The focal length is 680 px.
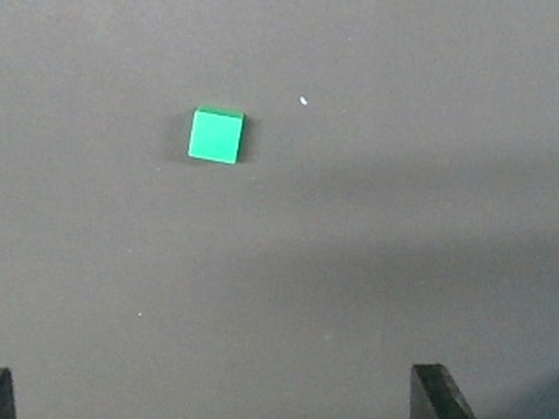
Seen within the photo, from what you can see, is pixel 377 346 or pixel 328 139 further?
pixel 377 346

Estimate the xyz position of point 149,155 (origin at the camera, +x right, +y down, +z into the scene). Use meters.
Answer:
(-0.104, -0.044, 0.539)

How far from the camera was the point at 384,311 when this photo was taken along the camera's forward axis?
0.579 meters

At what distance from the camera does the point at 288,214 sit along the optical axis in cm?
55.6

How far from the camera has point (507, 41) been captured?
1.728 ft

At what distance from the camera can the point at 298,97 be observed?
53.2 centimetres

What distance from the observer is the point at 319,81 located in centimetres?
52.9

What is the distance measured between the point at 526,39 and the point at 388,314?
0.816ft

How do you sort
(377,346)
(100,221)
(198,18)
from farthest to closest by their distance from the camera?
(377,346)
(100,221)
(198,18)

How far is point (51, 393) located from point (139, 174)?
0.678 feet

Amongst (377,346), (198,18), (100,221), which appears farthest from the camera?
(377,346)

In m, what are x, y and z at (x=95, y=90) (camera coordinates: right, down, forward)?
(-0.145, -0.094, 0.524)

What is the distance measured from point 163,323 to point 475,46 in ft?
1.109

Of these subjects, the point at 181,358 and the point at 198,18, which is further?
the point at 181,358

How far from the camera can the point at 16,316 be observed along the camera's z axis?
0.567 metres

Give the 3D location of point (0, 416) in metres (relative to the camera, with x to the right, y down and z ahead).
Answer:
(-0.060, 0.044, 0.147)

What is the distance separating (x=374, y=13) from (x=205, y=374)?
0.329m

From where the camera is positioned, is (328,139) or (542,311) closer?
(328,139)

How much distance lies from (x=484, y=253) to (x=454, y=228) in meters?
0.033

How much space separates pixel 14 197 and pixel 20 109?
0.072 meters

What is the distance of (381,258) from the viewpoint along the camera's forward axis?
0.568 metres

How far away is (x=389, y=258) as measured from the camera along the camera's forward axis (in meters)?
0.568

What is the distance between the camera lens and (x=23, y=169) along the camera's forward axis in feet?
1.762
